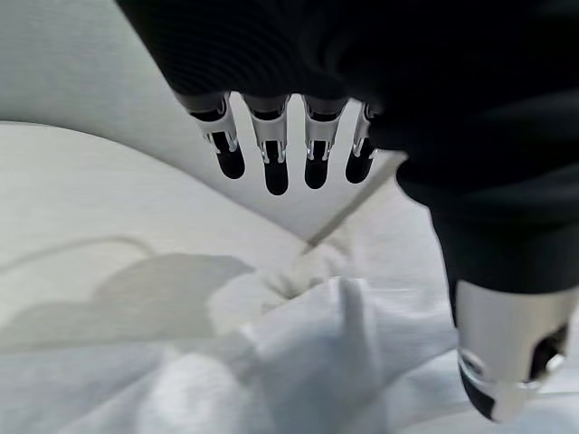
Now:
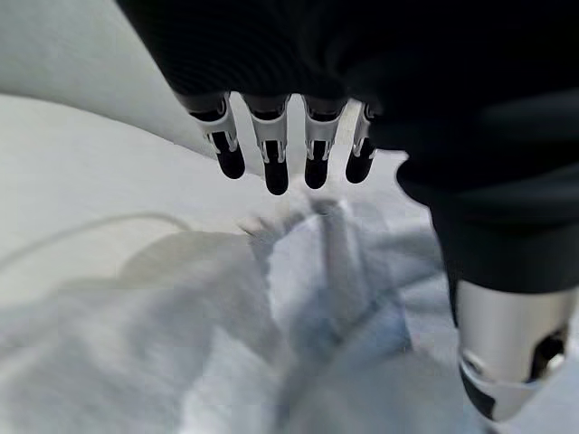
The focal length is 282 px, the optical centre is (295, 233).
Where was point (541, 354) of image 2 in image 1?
on the gripper
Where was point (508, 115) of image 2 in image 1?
on the gripper
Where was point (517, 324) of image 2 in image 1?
on the gripper
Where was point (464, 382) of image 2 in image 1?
on the gripper
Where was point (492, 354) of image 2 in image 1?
on the gripper
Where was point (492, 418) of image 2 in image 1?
on the gripper
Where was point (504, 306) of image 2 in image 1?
on the gripper
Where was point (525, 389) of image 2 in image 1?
on the gripper
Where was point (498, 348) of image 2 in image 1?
on the gripper
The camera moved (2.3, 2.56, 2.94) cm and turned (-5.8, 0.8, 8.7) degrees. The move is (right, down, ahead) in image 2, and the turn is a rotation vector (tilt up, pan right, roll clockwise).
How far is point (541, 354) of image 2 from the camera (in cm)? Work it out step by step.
Match in image 1: it moves with the camera, so can't triangulate
Depth: about 6.1 cm
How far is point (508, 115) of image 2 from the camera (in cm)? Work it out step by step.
Match in image 1: it moves with the camera, so can't triangulate
Depth: about 4.3 cm
